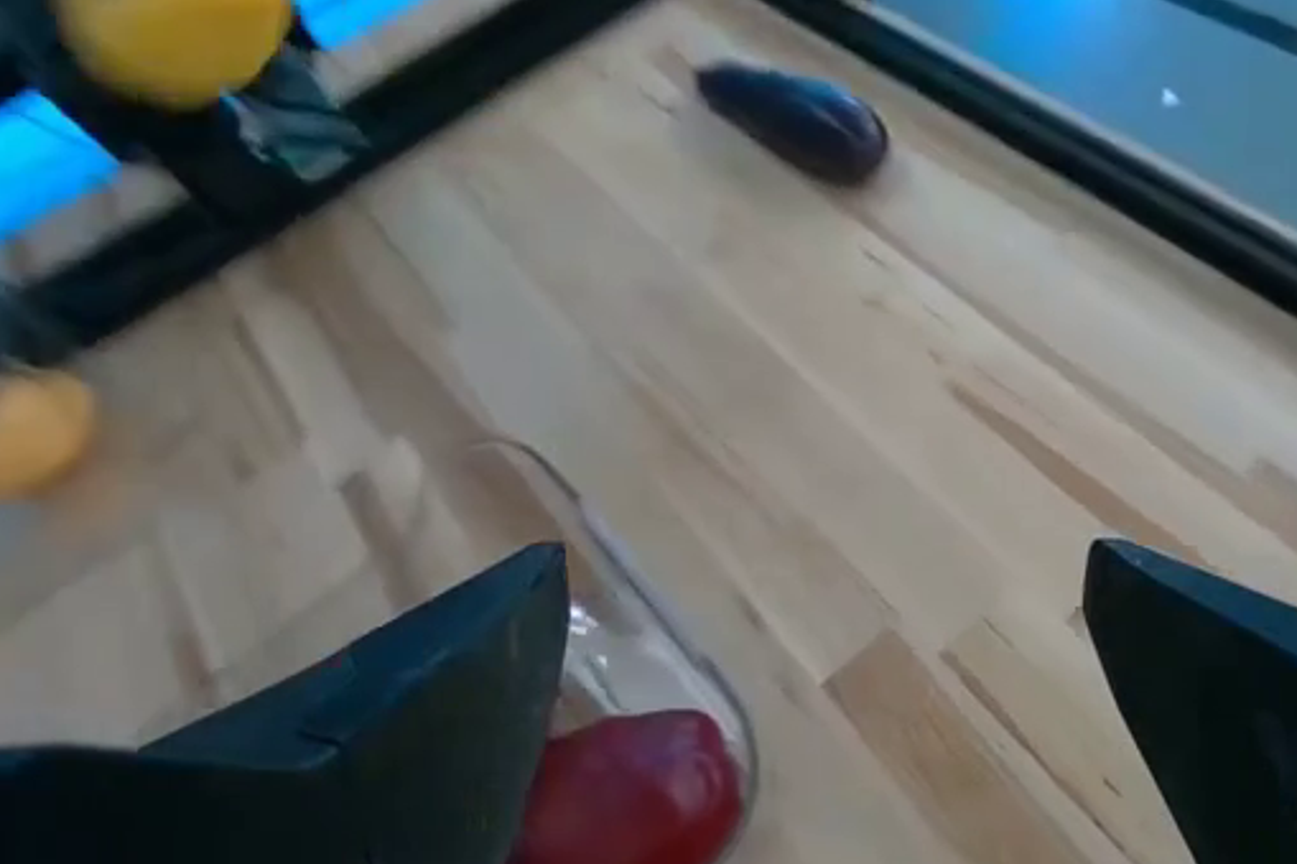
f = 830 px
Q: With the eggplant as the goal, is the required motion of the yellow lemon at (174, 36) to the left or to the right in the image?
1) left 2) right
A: 2
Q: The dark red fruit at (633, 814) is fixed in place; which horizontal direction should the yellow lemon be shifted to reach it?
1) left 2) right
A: 2
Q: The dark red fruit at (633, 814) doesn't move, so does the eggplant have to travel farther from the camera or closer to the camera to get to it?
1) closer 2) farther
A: 1
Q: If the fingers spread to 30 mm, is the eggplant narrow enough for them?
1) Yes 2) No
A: 2
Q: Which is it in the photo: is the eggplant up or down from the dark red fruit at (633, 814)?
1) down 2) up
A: 2
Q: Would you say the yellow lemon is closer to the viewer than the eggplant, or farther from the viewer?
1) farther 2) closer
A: 2
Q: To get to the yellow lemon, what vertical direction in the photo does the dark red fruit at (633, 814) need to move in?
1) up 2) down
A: 1
